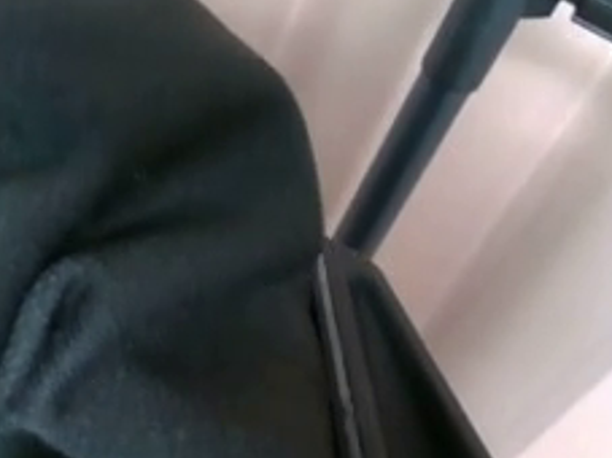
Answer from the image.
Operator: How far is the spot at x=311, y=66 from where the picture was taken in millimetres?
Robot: Roughly 668 mm from the viewpoint.
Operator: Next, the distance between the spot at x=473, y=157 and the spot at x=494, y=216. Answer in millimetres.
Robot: I get 54 mm.
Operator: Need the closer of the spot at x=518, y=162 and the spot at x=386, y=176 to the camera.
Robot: The spot at x=386, y=176 is the nearer one.
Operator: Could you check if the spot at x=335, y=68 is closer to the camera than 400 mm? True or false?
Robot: false
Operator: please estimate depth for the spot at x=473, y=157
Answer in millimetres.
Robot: Roughly 662 mm from the viewpoint.
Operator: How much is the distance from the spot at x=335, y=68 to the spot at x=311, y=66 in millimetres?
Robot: Looks like 24 mm.
